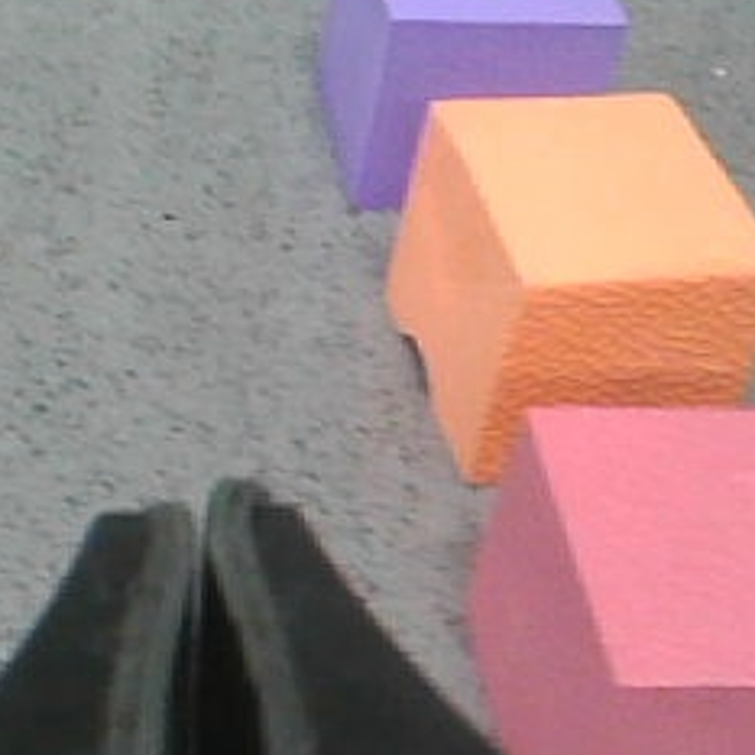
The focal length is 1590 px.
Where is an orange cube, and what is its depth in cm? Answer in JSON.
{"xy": [584, 264], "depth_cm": 31.9}
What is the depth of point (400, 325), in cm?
38.5
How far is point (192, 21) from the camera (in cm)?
48.4
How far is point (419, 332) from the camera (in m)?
0.37
